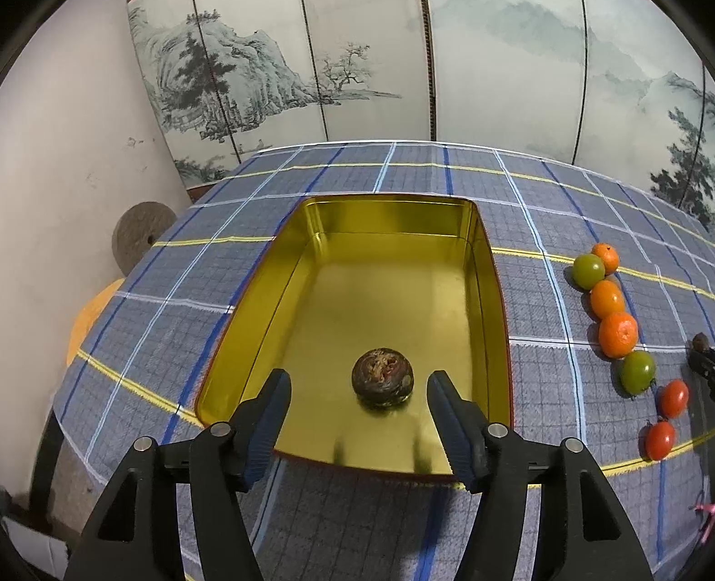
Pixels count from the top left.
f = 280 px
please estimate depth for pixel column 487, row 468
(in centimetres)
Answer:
6.0
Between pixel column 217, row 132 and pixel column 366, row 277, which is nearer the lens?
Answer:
pixel column 366, row 277
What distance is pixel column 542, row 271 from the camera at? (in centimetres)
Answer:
23.7
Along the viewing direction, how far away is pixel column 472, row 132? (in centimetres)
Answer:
72.9
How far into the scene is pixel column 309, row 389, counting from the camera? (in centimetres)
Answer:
18.8
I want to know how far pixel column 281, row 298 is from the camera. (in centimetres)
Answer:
24.7
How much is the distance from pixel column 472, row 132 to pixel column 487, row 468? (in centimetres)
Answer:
92.5
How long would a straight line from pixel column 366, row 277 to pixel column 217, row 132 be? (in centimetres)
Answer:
136.3
